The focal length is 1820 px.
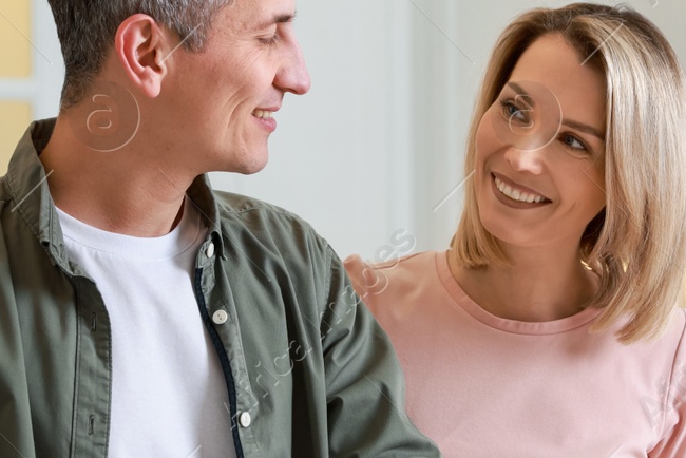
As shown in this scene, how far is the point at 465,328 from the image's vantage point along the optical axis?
6.20 feet

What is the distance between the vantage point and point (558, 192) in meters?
1.84

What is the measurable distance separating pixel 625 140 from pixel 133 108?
55 centimetres

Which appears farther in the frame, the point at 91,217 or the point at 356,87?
the point at 356,87

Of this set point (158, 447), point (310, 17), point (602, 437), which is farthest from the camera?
point (310, 17)

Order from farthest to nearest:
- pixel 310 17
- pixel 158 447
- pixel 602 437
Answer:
1. pixel 310 17
2. pixel 602 437
3. pixel 158 447

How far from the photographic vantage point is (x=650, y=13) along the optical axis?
10.4 feet

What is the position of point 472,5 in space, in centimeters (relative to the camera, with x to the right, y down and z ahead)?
(24, -42, 345)

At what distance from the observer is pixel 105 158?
1.55m

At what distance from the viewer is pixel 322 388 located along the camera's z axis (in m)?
1.57

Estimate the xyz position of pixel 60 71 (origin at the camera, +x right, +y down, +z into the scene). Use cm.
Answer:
(-48, -27, 312)

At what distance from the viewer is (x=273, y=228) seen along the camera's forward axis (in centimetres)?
165

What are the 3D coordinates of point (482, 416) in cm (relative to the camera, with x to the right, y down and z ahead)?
(14, 19, 183)

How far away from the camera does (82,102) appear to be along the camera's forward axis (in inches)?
62.3

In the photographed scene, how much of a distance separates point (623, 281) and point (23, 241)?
2.16ft

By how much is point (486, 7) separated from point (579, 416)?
1697mm

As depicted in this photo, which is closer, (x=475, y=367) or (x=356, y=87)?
(x=475, y=367)

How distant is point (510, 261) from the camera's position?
1.92m

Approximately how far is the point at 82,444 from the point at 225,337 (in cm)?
16

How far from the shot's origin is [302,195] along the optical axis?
11.1ft

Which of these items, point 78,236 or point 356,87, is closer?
point 78,236

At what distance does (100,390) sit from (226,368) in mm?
115

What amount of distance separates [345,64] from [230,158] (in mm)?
1933
